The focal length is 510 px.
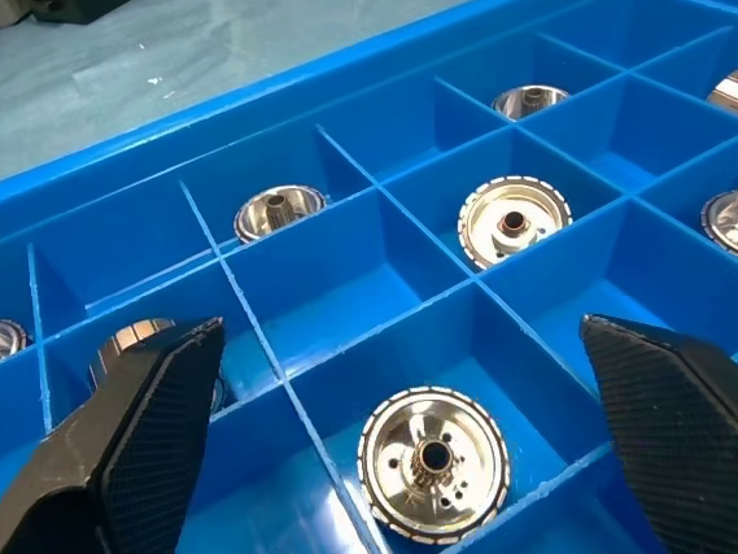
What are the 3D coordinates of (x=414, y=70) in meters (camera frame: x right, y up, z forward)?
(0.017, 0.079, 0.197)

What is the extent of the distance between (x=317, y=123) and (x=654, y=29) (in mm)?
148

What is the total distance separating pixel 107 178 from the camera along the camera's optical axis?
6.38 inches

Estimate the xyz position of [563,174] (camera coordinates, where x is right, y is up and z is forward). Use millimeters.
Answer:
(63, 34, 170)

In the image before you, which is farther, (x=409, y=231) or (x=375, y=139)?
(x=375, y=139)

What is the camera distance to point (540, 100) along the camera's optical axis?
20.3cm

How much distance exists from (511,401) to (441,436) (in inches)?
1.22

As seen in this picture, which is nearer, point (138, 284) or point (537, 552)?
point (537, 552)

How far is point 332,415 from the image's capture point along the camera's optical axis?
0.139 meters

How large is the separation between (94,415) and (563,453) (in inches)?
4.47

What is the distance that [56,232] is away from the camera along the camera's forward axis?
0.532 feet

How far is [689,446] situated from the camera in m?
0.073

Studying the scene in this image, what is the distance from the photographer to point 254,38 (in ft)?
1.315

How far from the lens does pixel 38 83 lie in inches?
15.35

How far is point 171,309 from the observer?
14.8cm

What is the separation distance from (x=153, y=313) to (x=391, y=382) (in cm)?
7.1

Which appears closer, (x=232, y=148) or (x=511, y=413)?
(x=511, y=413)

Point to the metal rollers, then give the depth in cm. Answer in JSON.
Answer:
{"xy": [436, 463], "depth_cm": 12.1}
